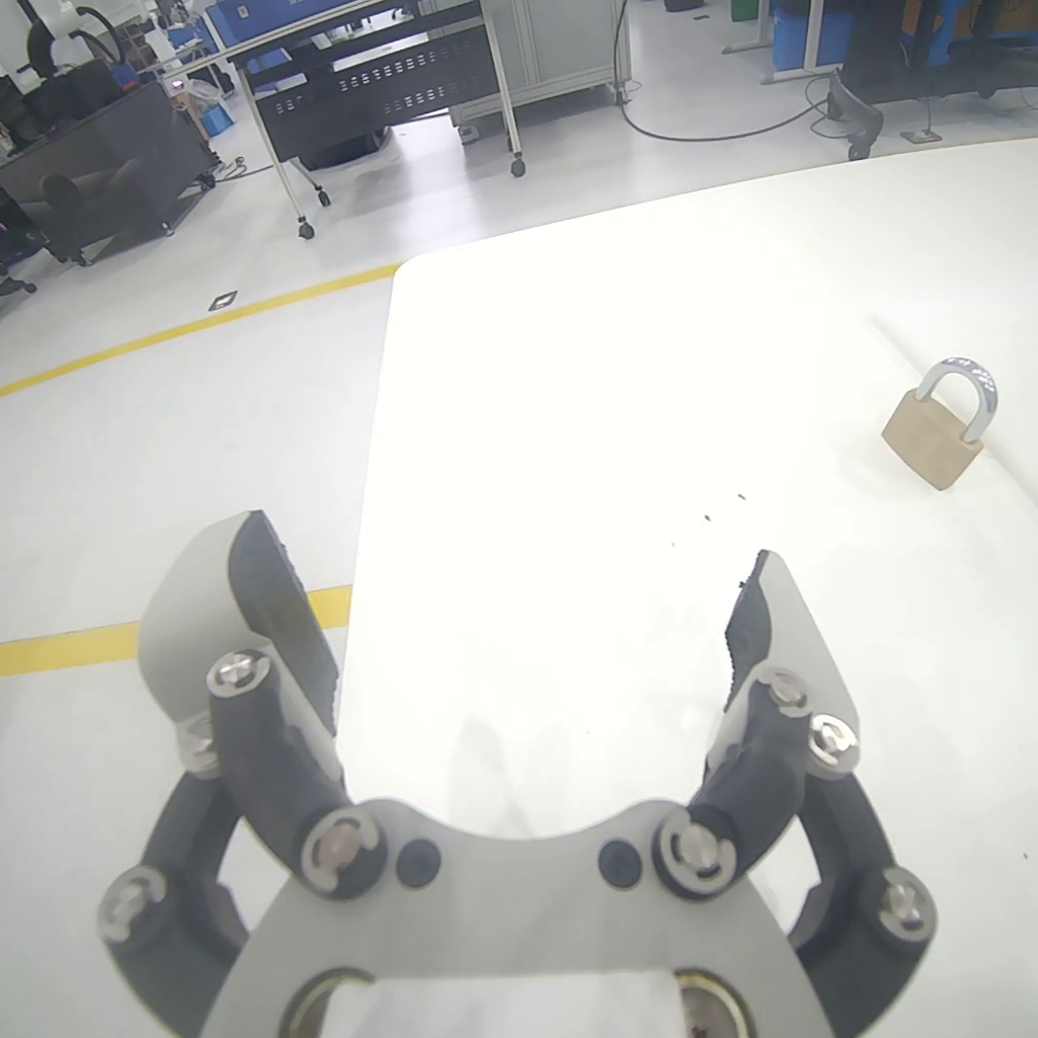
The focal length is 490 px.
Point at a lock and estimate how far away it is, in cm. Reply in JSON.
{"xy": [923, 429], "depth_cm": 24.0}
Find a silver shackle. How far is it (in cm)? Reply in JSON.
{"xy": [972, 432], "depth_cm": 22.5}
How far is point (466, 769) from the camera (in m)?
0.218
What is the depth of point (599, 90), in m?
2.795
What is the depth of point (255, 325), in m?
2.061
